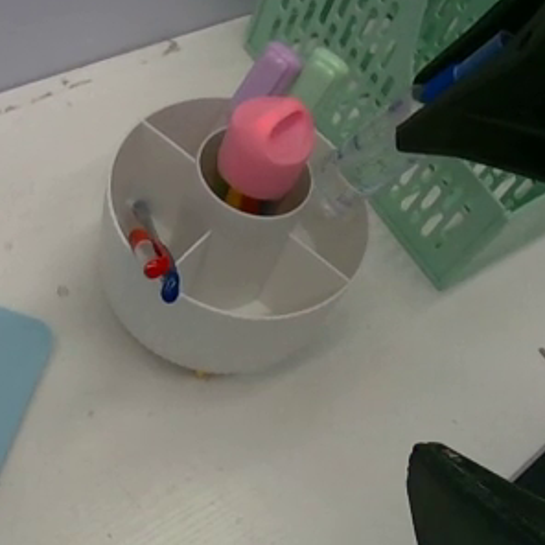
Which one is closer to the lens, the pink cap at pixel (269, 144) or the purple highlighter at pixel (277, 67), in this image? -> pink cap
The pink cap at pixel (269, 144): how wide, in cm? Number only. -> 4.0
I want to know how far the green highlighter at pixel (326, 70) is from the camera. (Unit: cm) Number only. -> 38.6
